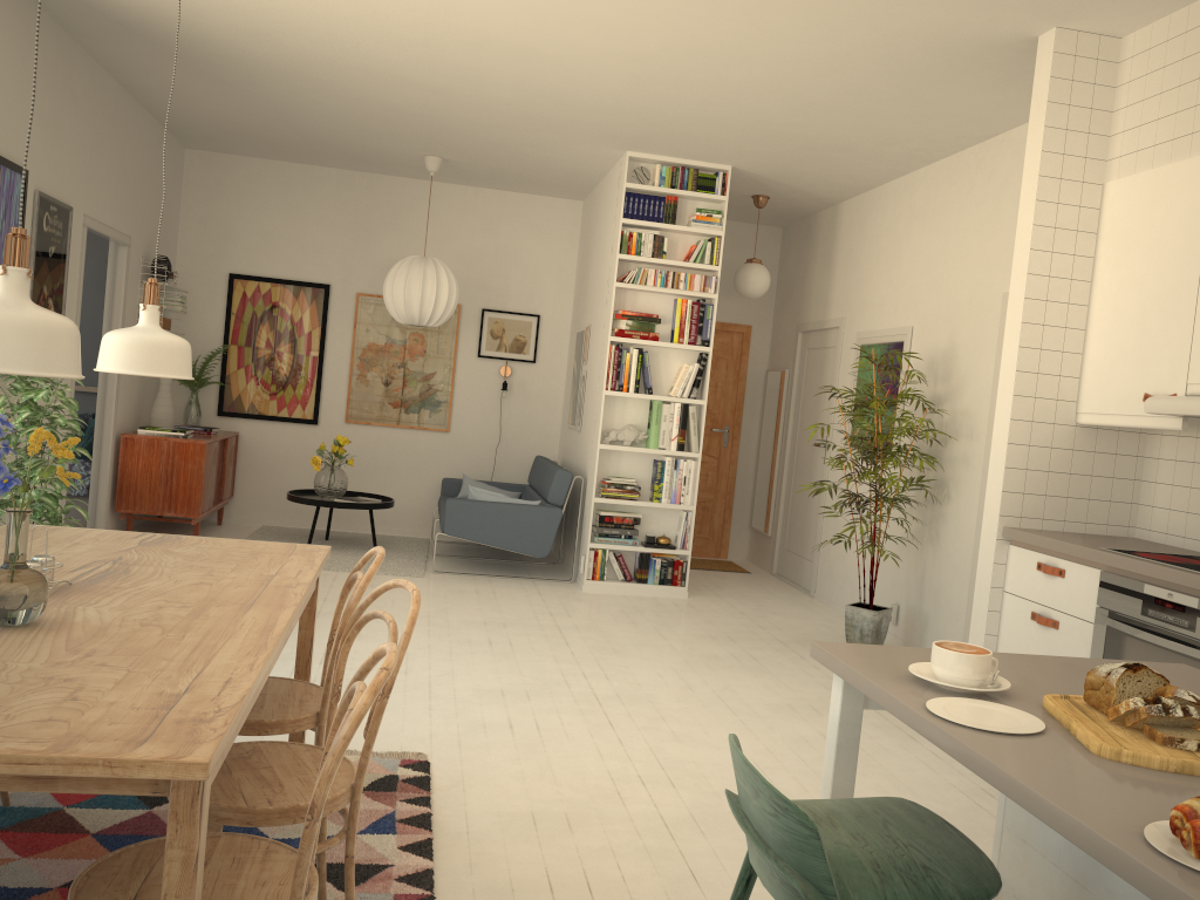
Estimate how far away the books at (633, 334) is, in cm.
695.6
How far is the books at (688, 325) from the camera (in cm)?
702.0
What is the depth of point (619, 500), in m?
6.98
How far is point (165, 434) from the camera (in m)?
7.13
